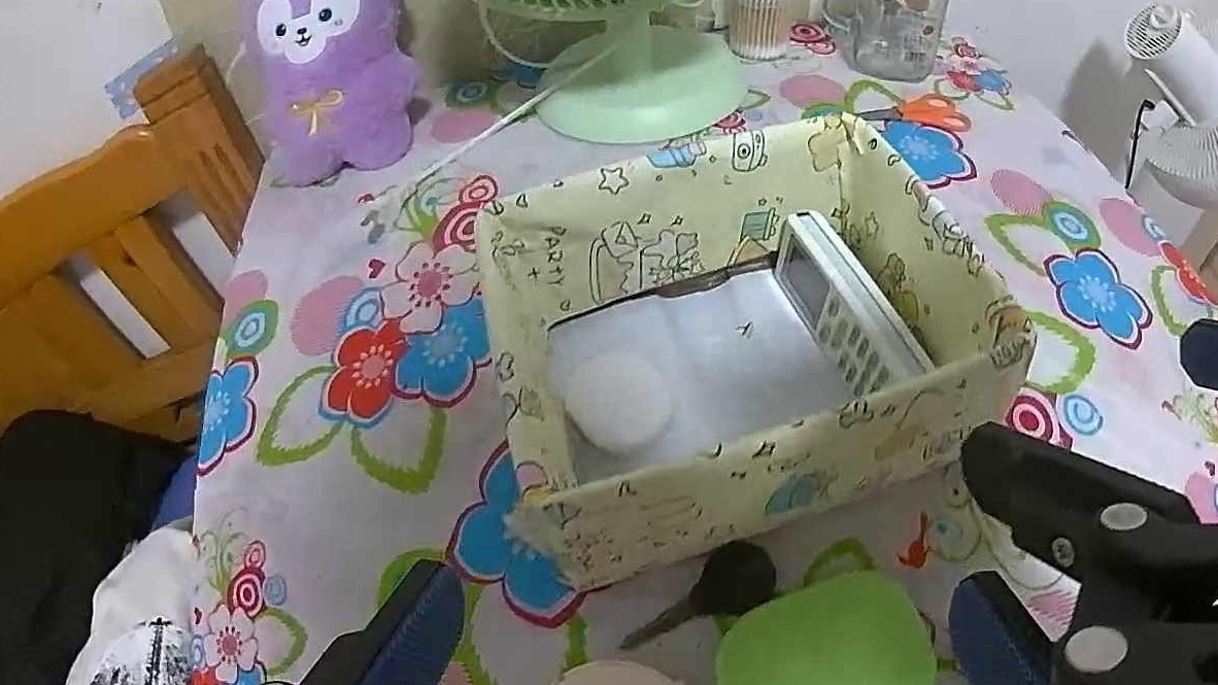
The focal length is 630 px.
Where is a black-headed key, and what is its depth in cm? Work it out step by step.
Pixel: (722, 585)
Endpoints: (620, 643), (771, 559)
Size in the image = √((771 - 620)² + (643 - 559)²) = 173 px
Physical size ≈ 7.7 cm
Distance = focal length · physical size / size in the image = 630 · 7.7 / 173 = 28.0 cm
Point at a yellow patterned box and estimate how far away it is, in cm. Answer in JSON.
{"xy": [748, 487], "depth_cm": 22.0}
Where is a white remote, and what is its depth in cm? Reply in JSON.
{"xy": [851, 307], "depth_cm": 29.4}
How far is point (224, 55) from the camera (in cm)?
38.7
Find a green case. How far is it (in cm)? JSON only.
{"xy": [825, 668], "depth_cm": 24.8}
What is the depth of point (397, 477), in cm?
30.5
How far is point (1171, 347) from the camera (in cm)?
34.5
